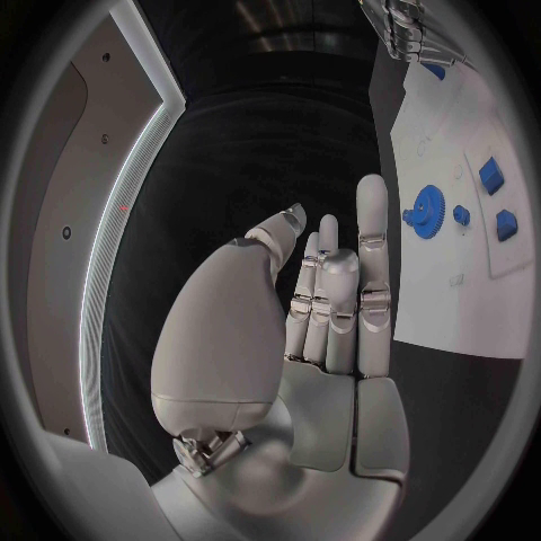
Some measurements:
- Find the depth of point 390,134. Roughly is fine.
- 11 inches, roughly.
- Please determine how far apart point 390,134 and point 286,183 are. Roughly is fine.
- It's about 17 inches.
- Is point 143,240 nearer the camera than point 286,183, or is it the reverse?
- Point 286,183, by the look of it.
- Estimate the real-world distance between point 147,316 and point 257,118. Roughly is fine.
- They're about 43 inches apart.
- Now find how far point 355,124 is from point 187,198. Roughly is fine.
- That's roughly 38 inches.
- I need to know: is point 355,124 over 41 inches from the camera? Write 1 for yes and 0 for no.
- 0
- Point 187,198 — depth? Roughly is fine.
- The depth is 28 inches.
